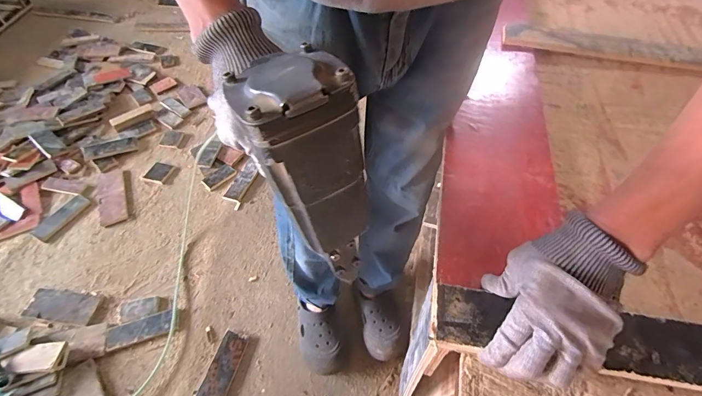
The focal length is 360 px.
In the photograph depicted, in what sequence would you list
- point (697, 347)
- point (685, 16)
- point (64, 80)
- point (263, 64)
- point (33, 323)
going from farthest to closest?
point (64, 80) → point (33, 323) → point (685, 16) → point (697, 347) → point (263, 64)

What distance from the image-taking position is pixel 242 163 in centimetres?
140.4

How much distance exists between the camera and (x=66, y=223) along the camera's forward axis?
1.24 m

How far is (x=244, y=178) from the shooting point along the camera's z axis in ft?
4.41

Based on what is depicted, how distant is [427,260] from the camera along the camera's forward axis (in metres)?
1.06

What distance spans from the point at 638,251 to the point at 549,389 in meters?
0.16

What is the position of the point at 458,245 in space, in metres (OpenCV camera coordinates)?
(0.131, 0.057, 0.440)

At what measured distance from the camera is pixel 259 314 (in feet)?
3.45

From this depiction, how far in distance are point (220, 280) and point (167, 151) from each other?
0.67 meters

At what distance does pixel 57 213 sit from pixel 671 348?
1.62m

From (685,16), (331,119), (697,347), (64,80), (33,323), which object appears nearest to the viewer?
(331,119)

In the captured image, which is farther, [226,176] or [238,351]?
[226,176]

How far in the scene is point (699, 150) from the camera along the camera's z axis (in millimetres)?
263

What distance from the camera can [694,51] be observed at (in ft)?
2.18

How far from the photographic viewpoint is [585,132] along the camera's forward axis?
57.1 cm

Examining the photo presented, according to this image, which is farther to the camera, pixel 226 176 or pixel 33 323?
pixel 226 176

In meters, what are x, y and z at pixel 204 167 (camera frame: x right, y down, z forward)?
(-0.563, -0.119, 1.380)

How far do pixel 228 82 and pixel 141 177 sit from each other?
4.413 feet

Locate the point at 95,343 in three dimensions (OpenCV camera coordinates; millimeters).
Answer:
(-700, 396, 996)

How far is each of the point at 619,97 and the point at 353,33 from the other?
50.2 cm

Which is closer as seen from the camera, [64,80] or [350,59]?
[350,59]

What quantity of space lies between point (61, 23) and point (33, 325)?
6.524 feet

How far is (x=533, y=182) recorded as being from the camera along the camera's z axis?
0.50m
